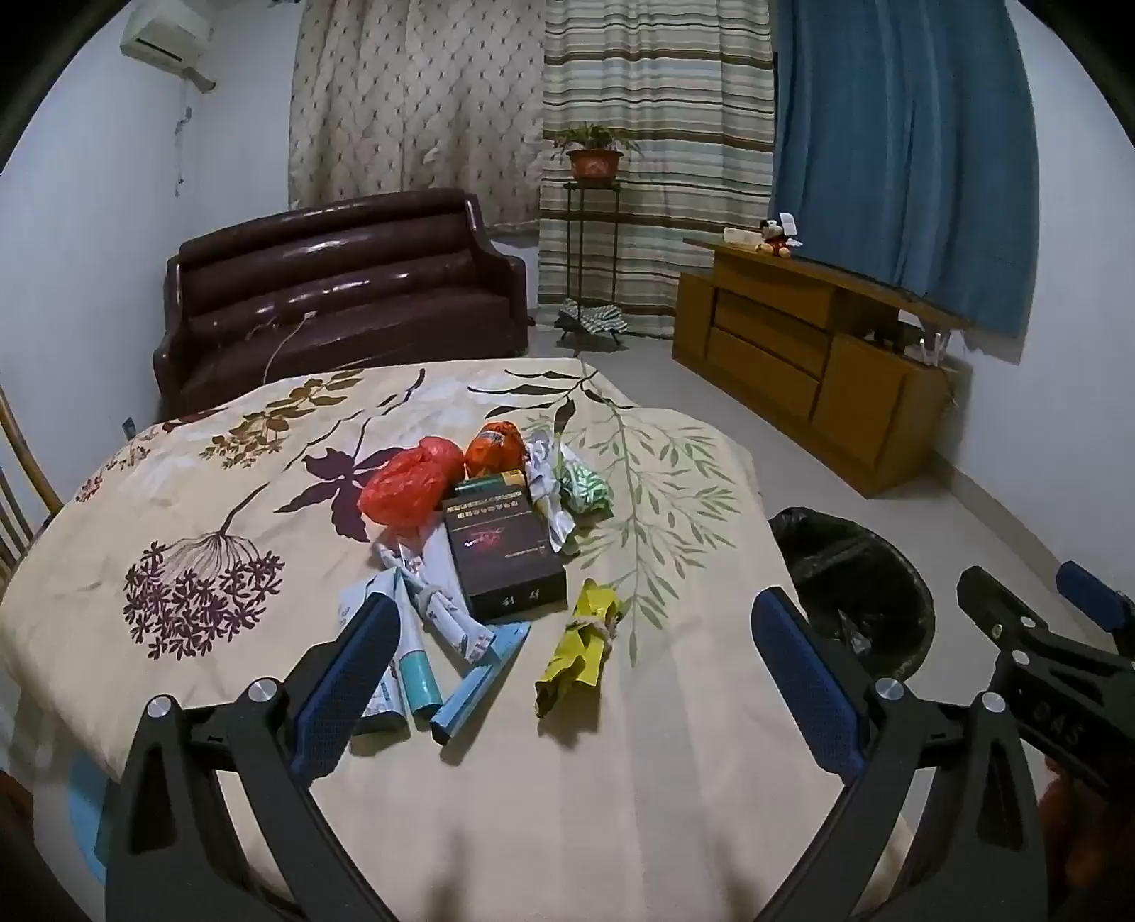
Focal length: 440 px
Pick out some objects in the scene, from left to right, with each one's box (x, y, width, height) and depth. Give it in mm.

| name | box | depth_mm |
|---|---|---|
| brown leather sofa | [153, 189, 374, 229] | 2100 |
| red plastic bag | [358, 437, 105, 94] | 253 |
| teal and white tube | [376, 570, 67, 148] | 173 |
| black box | [442, 487, 125, 136] | 236 |
| yellow crumpled wrapper | [536, 579, 84, 139] | 181 |
| potted plant | [555, 123, 84, 60] | 1743 |
| green crumpled wrapper | [559, 445, 52, 69] | 288 |
| wooden cabinet | [673, 245, 292, 251] | 1493 |
| mickey mouse figurine | [757, 213, 45, 45] | 1530 |
| black trash can | [770, 507, 164, 172] | 438 |

